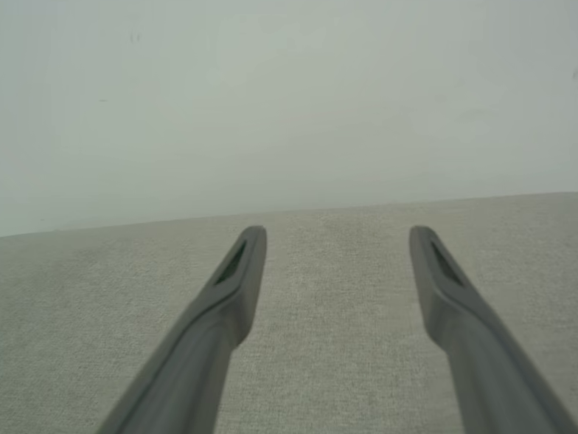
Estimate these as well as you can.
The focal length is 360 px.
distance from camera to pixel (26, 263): 49 centimeters
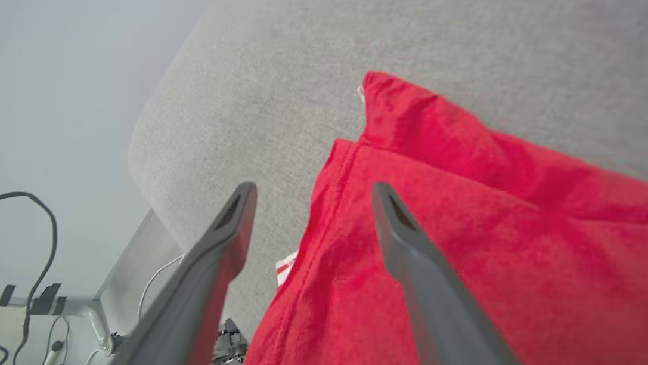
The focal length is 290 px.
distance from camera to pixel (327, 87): 24 centimeters
